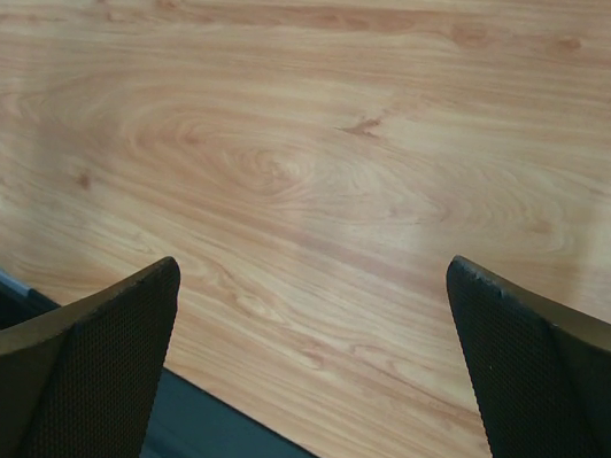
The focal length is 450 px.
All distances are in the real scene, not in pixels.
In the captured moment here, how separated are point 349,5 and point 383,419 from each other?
24.6cm

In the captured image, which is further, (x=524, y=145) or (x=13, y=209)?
(x=13, y=209)

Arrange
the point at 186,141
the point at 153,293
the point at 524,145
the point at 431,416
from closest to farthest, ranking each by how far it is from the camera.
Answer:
the point at 153,293, the point at 524,145, the point at 431,416, the point at 186,141

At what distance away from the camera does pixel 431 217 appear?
9.48 inches

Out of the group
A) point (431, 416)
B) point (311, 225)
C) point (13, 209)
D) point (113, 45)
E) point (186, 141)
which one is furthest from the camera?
point (13, 209)

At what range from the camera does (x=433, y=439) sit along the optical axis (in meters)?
0.242

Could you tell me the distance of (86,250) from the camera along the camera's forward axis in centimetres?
38.7

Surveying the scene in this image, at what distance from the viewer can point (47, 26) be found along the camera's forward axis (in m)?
0.415

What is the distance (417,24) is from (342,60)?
0.157 feet

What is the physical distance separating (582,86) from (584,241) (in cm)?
7.4

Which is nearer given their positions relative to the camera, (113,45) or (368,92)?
(368,92)

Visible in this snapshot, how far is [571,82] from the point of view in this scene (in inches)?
8.12

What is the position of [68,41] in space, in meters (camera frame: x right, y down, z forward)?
(-0.215, -0.170, 0.400)

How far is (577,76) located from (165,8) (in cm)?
29.0

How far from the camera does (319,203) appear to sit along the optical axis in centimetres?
27.5

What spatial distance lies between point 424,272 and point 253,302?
118 mm

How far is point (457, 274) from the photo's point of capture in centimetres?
14.8

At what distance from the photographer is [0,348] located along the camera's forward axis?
0.080 meters

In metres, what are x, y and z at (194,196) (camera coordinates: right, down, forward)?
(-0.080, -0.024, 0.326)

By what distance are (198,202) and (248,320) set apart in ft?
0.303

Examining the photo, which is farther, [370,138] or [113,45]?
[113,45]

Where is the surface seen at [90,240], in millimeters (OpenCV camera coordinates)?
(-185, 10, 386)

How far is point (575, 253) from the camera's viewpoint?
0.207 metres
